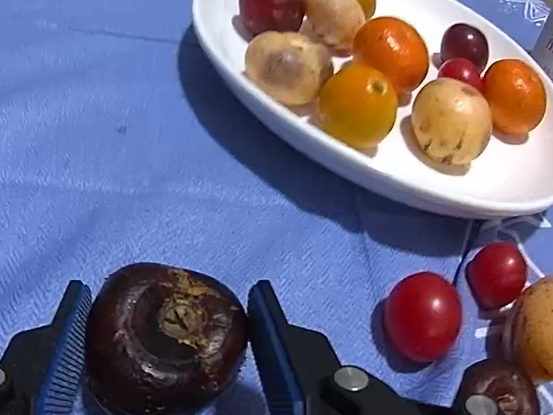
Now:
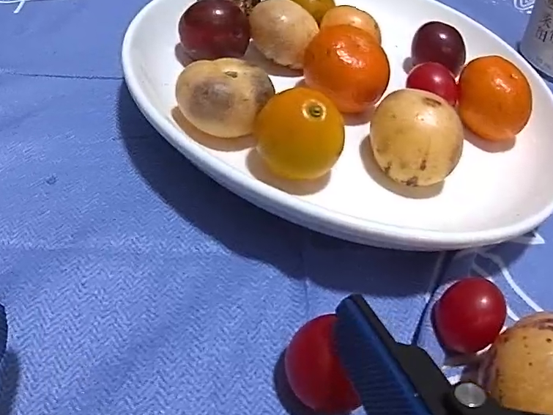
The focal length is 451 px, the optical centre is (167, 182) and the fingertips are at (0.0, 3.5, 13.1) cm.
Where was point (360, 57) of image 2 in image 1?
[406, 46]
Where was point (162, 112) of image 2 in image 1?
[238, 74]
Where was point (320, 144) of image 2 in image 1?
[378, 117]
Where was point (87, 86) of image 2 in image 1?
[145, 46]
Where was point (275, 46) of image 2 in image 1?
[328, 26]
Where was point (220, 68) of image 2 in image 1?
[289, 41]
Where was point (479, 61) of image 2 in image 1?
[503, 62]
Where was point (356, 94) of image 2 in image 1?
[400, 78]
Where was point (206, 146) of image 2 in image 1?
[283, 108]
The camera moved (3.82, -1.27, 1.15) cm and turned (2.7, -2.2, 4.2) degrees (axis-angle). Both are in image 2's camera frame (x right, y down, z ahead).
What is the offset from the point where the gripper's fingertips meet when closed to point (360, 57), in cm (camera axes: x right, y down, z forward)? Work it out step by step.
Match in image 1: (406, 46)
Lens distortion: too large to triangulate
Estimated depth ≈ 19.9 cm
Right of the camera ≈ 9.4 cm
Down from the camera ≈ -6.1 cm
Offset = (right, down, depth) - fingertips = (9.4, -6.1, 19.9) - (0.0, 3.5, 13.1) = (9.4, -9.6, 6.8) cm
Is that point where the fingertips would close? no
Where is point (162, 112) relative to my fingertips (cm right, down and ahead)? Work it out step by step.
Match in image 1: (238, 74)
Lens distortion: small
Corrected for the turn = (238, 74) rotated by (-2.7, 2.2, -4.2) degrees = (248, 90)
Parallax in x = 248 - 162 = 86 px
Pixels from centre = 248 - 167 = 81 px
Depth = (focal length · move right - pixels from centre · move ahead) / parallax = (451 · 3.82 - 81 · 1.15) / 86 = (1722.82 - 93.15) / 86 = 1629.67 / 86 = 18.9 cm
Right of the camera = (x - centre x) · depth / focal length = (162 - 167) · 18.9 / 451 = -0.2 cm
Down from the camera = (y - centre y) · depth / focal length = (112 - 182) · 18.9 / 451 = -2.9 cm
Offset = (right, down, depth) - fingertips = (-0.2, -2.9, 18.9) - (0.0, 3.5, 13.1) = (-0.2, -6.4, 5.8) cm
Is that point where the fingertips would close? no
